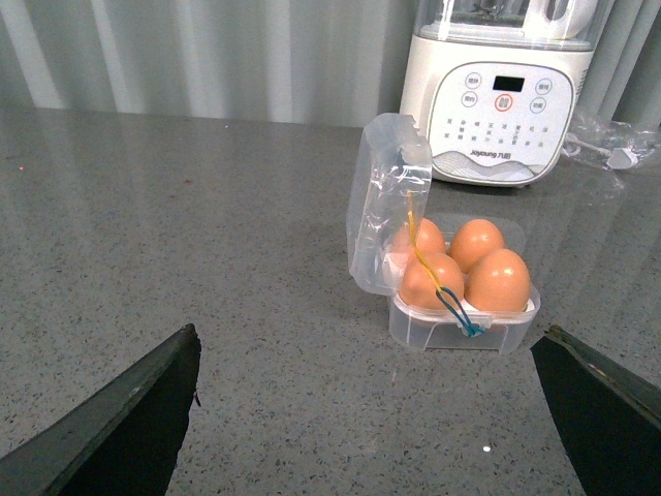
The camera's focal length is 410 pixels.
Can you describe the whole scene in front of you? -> A clear plastic container with its lid raised sits on a dark speckled surface, holding brown eggs. Behind it is a white Joyoung kitchen appliance with a control panel, with some clear plastic wrapping beside it. A pale wall or curtain is in the background, and dark gripper fingers show at the lower left and right.
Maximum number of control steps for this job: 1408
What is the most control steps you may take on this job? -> 1408 steps
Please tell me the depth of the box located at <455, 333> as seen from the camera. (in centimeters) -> About 26.9 centimeters
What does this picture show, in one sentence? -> It shows an open clear plastic container of brown eggs on a dark speckled surface, in front of a white kitchen appliance.
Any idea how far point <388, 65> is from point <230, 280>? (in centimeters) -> About 53.1 centimeters
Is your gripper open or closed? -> It's open.
